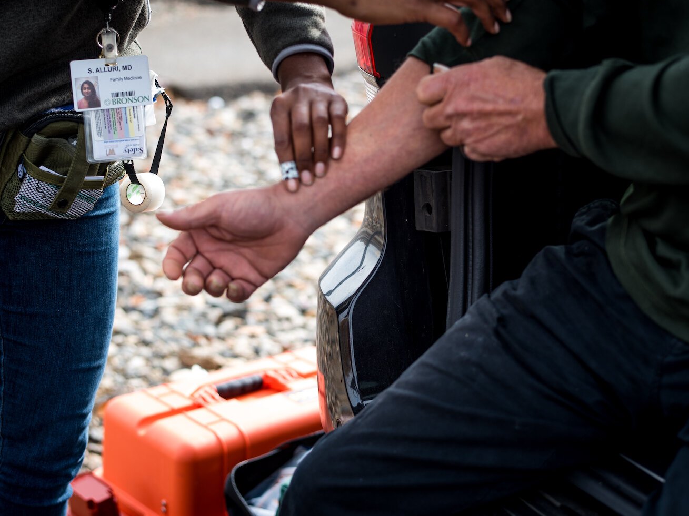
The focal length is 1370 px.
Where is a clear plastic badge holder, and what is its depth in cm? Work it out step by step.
Location: (113, 103)
Edge pixels: (105, 29), (117, 160)
Size in pixels = √((117 - 105)² + (160 - 29)²) = 132 px
Physical size ≈ 14.0 cm
Distance from the camera = focal length × physical size / size in pixels = 1370 × 14.0 / 132 = 145.3 cm
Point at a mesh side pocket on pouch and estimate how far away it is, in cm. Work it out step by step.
Location: (47, 188)
Edge pixels: (2, 198), (123, 175)
Size in pixels = √((123 - 2)² + (198 - 175)²) = 123 px
Physical size ≈ 12.9 cm
Distance from the camera = focal length × physical size / size in pixels = 1370 × 12.9 / 123 = 143.7 cm
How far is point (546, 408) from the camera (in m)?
1.241
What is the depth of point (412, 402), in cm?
127.3
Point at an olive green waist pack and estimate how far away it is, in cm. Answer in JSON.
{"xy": [43, 170], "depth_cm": 141.7}
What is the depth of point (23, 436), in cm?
155.1
